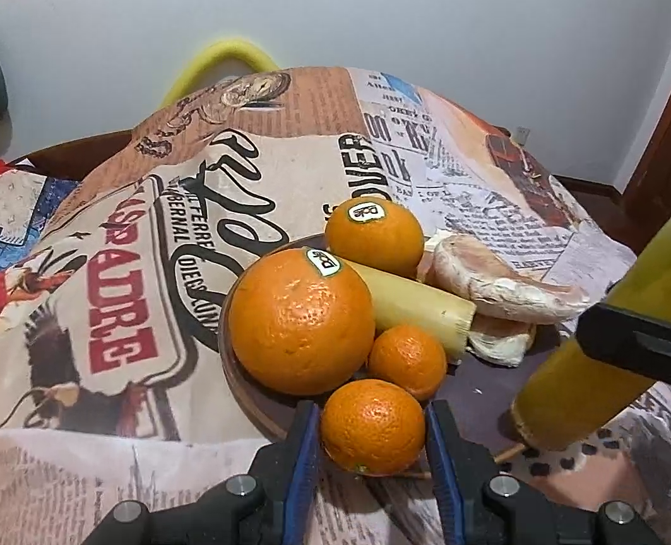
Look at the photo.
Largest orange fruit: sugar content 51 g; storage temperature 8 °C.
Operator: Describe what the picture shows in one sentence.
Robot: A gripper with blue-lined jaws is at a small orange fruit beside a dark plate of other orange fruits, a pale yellow cylinder and whitish peeled-looking pieces, all on a cloth printed with words and pictures.
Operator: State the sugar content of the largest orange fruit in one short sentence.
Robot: The sugar content of the largest orange fruit is 51 g.
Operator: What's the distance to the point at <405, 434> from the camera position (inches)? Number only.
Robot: 4.1
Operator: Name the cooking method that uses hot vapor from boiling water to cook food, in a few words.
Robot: It is called steaming.
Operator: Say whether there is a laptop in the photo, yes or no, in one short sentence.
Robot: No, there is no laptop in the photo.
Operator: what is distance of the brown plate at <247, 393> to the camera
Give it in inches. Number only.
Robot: 6.4
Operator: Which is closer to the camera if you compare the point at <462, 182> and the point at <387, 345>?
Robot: point at <387, 345>
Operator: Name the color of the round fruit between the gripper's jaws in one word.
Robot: Orange
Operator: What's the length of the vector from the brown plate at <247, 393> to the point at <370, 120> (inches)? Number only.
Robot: 15.5
